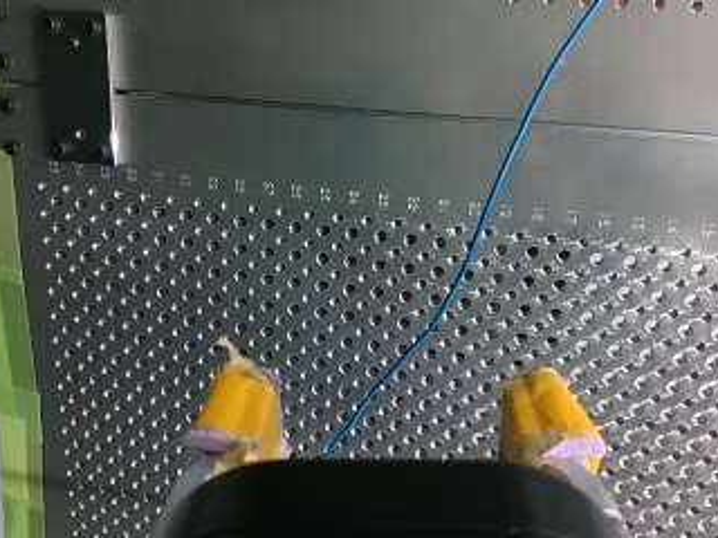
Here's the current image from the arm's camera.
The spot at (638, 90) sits 39 cm from the camera.
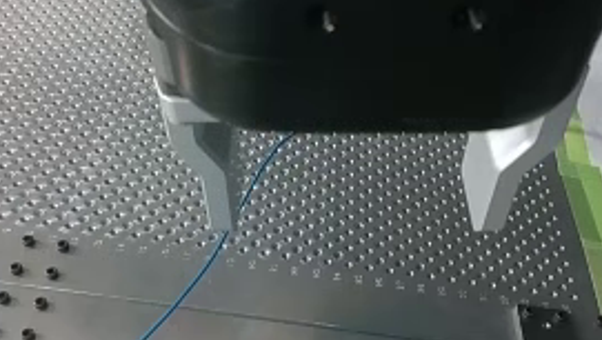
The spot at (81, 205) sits 63 cm from the camera.
